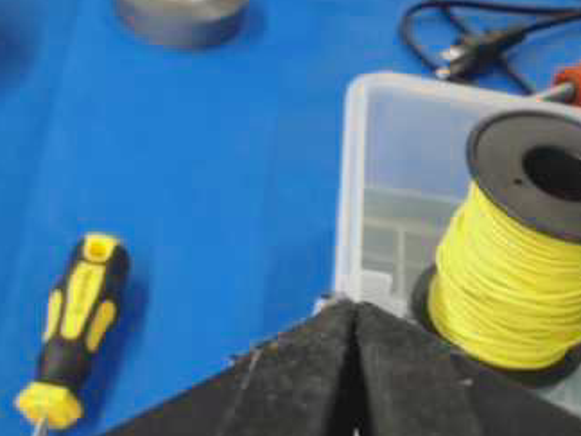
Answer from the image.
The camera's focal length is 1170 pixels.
Compared with the spot at <49, 212>, is the spot at <364, 60> farther from the camera? True or false? True
How far are the spot at <312, 83> and the spot at <298, 338> from each other (millimeters)? Answer in a sentence. The actual distance between the spot at <312, 83> and the spot at <298, 338> is close to 493 millimetres.
Which is nearer to the camera, would you say: the spot at <420, 381> or the spot at <312, 83>? Answer in a sentence. Between the spot at <420, 381> and the spot at <312, 83>, the one that comes first in depth is the spot at <420, 381>.
What's the range from the camera to the spot at <226, 69> (millimeters)? Answer in a sentence. Along the camera's viewing axis, the spot at <226, 69> is 621 millimetres out.
How far does the spot at <298, 338> lie from the point of view of this shot (millimeters)? Answer in a sentence. The depth of the spot at <298, 338> is 139 millimetres.
Report the point-to-point distance between the spot at <364, 60> and the spot at <226, 69>. Report lengths in millimeters. Answer in a sentence. From the spot at <364, 60> to the spot at <226, 69> it is 80 millimetres.
Give me the depth of the spot at <571, 431>. Report lengths in millimeters. Answer in a sentence. From the viewpoint of this photo, the spot at <571, 431> is 107 millimetres away.
What is the Euclidean distance between the spot at <49, 212> and the spot at <420, 381> (millimeters)? Answer in a sentence. The distance separating the spot at <49, 212> and the spot at <420, 381> is roughly 413 millimetres.
